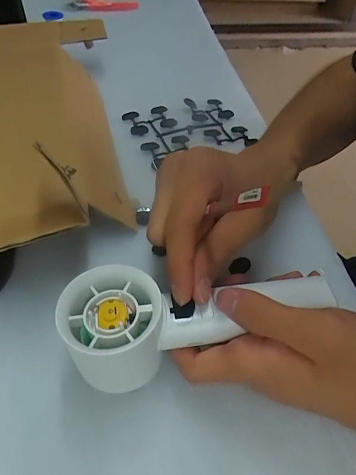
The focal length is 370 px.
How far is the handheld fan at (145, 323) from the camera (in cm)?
22.8
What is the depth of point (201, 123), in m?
0.400
